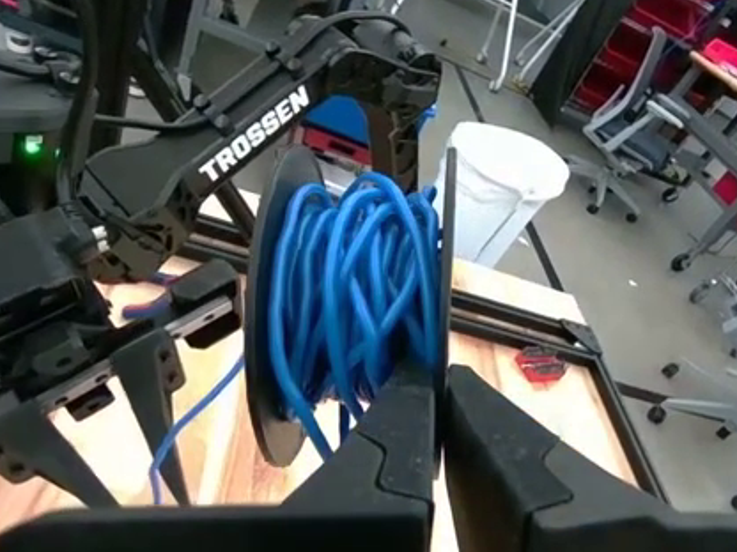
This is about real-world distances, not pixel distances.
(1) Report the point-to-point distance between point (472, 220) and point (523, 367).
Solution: 3.9 feet
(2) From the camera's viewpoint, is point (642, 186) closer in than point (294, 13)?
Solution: No
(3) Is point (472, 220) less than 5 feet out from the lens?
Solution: No
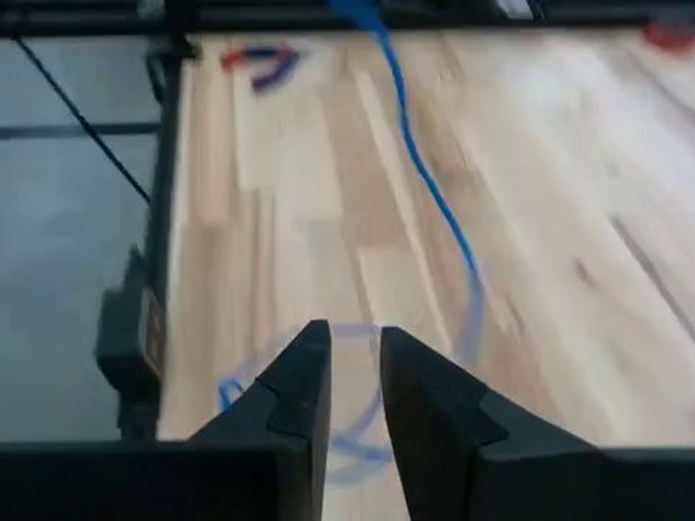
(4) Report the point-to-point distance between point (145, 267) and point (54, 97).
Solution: 5.5 feet
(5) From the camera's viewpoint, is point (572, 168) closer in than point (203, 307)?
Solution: No
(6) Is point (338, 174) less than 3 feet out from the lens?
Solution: Yes
